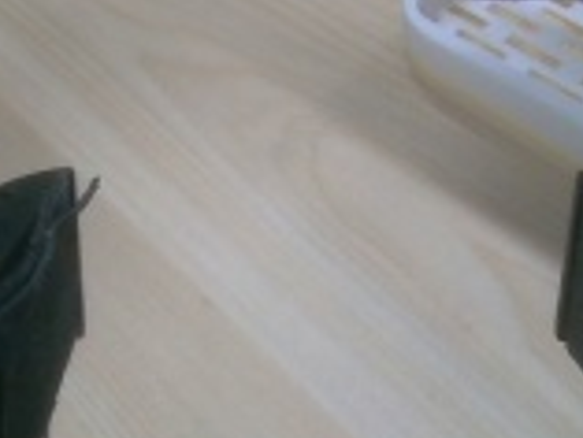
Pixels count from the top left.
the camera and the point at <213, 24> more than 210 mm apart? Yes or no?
Yes.

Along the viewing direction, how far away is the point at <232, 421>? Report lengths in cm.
22.8 cm from the camera.

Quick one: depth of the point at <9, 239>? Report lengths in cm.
Around 7.9 cm.

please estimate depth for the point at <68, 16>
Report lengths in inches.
Roughly 13.7 in from the viewpoint.

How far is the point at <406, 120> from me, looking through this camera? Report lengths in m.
I'd say 0.284 m.

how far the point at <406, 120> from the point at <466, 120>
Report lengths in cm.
Somewhere around 2.0 cm.

